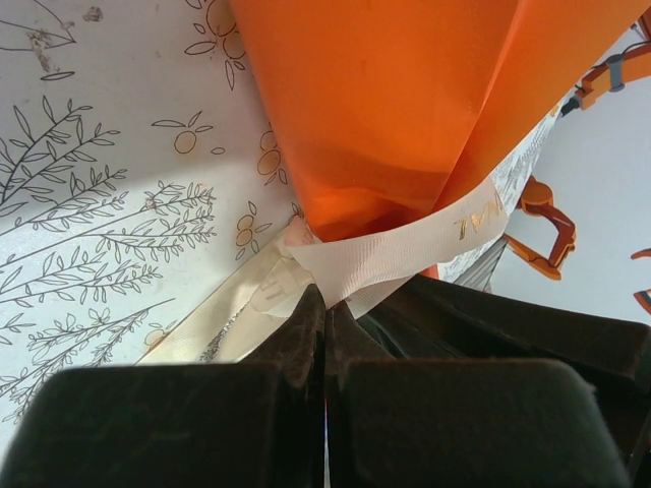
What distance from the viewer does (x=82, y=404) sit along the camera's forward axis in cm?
3.2

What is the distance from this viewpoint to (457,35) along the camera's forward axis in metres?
0.086

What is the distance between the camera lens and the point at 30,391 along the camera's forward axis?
0.140 metres

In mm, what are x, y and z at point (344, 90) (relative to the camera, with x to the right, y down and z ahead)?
(6, -40, 105)

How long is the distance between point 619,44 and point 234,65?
2.020ft

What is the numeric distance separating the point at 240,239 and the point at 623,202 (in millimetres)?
642

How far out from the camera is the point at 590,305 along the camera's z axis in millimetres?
684

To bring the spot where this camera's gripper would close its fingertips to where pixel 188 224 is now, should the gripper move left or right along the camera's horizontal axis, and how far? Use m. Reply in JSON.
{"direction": "left", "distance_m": 0.054}

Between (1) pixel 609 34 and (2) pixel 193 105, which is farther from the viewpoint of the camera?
(2) pixel 193 105

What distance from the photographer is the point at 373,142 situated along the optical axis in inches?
4.67

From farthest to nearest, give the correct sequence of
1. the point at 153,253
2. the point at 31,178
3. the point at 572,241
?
1. the point at 572,241
2. the point at 153,253
3. the point at 31,178

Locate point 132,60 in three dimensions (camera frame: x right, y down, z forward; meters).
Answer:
(-0.054, -0.052, 0.112)

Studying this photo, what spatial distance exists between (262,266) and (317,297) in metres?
0.082

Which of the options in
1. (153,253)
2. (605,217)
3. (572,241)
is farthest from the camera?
(572,241)

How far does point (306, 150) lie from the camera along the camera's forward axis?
130 millimetres

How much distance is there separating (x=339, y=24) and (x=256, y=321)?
15.8 cm

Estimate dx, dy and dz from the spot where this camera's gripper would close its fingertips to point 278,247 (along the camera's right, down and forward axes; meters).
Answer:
(-0.024, -0.017, 0.057)

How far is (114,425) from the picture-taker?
0.031 m

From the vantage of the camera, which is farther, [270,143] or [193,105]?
[270,143]

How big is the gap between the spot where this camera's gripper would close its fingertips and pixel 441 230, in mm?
48

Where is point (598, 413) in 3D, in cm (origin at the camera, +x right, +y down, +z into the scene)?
(2.2, 1.3, 3.1)

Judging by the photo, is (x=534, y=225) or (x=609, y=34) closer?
(x=609, y=34)

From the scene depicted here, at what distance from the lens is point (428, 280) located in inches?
6.69

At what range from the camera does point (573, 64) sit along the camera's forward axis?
0.286 ft

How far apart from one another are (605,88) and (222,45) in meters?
0.626

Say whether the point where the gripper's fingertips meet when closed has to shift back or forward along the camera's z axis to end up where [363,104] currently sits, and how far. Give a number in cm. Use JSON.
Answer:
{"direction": "back", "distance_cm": 4.2}

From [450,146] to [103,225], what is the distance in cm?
11.2
